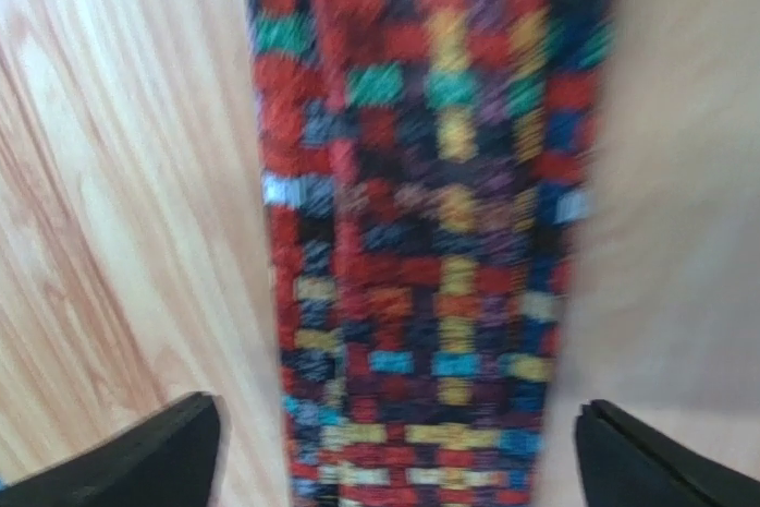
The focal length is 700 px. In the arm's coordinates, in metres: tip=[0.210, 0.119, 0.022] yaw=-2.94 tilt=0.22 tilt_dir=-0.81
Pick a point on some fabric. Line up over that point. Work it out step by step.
Fabric: at (430, 36)
Where the gripper would land: (400, 386)
Gap right in the image ≈ 0.006 m
Gap up in the image ≈ 0.074 m
Image right, in the arm's axes = (cos(yaw), sin(yaw)) = (cos(-2.94), sin(-2.94)) = (-0.980, -0.200)
Image up, in the arm's axes = (-sin(yaw), cos(yaw)) = (0.200, -0.980)
Move = gap right × image right + gap up × image up = 0.006 × (-0.980, -0.200) + 0.074 × (0.200, -0.980) = (0.009, -0.074) m
New position = tip + move = (0.210, 0.119) + (0.009, -0.074) = (0.219, 0.045) m
Length of the move = √(0.009² + (-0.074)²) = 0.075 m
Lined up to begin with (within 0.02 m)? 0.075 ≥ 0.02, so no
